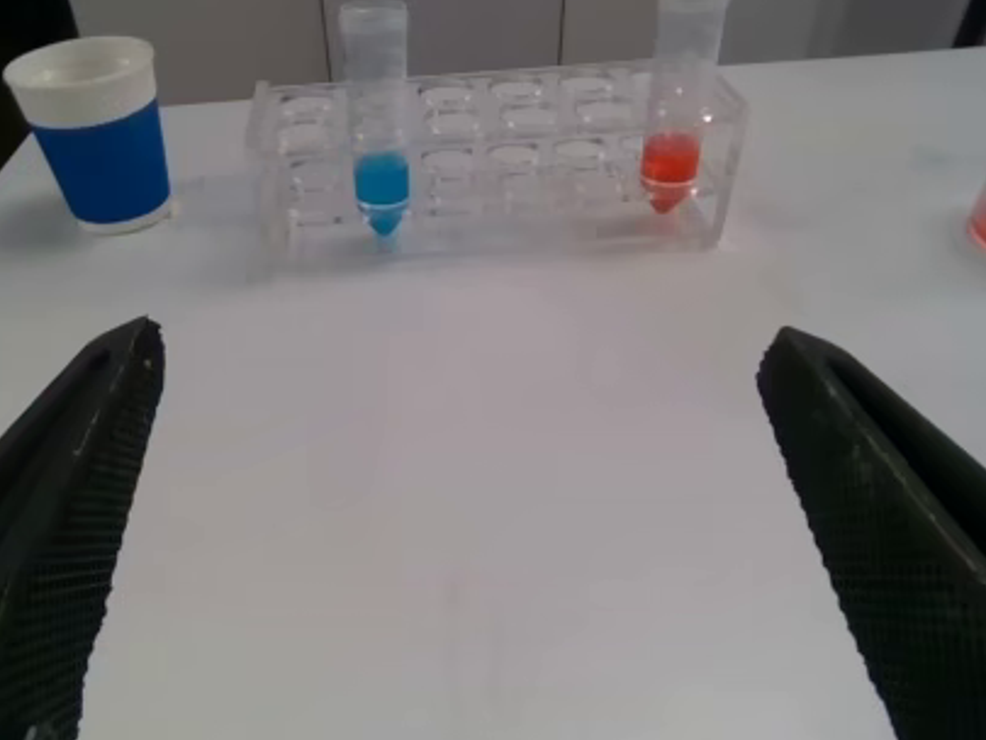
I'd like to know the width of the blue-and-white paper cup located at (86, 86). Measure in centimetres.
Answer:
6.2
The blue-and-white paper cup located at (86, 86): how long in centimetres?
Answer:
10.9
